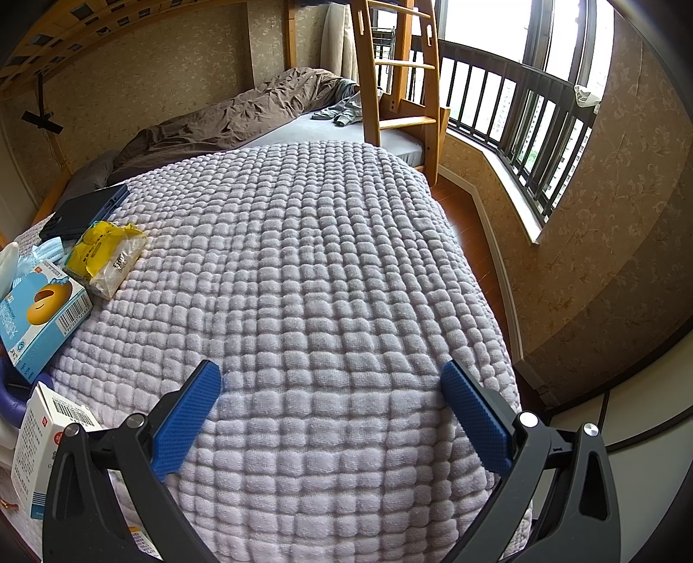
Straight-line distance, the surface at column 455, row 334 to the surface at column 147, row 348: 6in.
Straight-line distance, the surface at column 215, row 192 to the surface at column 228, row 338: 5in.
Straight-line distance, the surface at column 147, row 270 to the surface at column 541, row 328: 41in.
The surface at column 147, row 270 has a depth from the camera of 5in.
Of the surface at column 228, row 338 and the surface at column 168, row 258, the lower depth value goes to the surface at column 228, row 338.
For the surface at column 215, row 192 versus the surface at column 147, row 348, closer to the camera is the surface at column 147, row 348.
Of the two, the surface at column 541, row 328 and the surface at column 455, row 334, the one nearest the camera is the surface at column 455, row 334.
